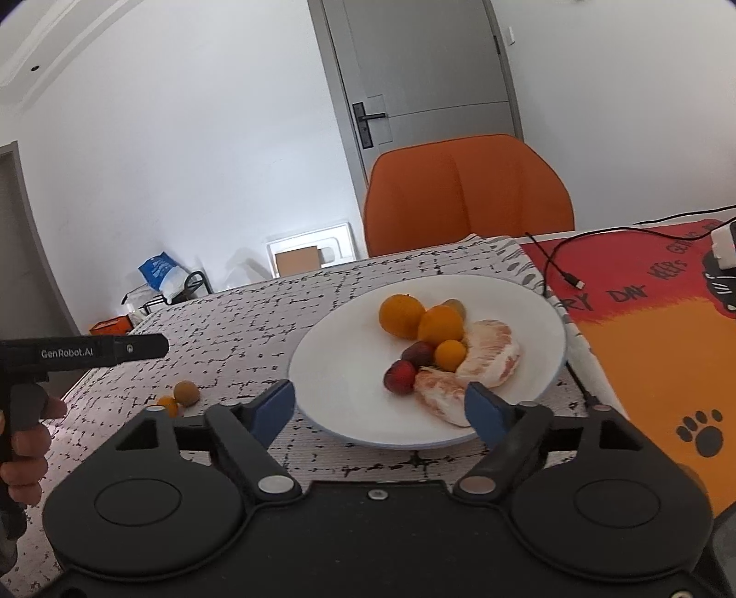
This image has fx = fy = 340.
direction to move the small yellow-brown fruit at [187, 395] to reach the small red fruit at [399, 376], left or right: right
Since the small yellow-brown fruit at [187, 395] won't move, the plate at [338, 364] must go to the left in the image to meet it.
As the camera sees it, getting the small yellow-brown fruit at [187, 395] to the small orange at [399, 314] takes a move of 201 mm right, 79 mm up and 3 mm back.
